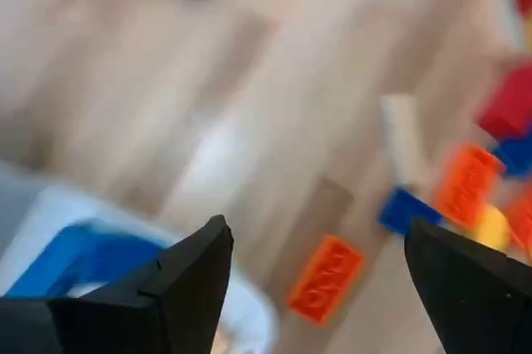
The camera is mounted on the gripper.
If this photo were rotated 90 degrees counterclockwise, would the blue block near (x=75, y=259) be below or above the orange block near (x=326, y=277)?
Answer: Below
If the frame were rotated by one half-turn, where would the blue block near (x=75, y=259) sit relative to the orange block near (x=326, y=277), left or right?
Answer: Right
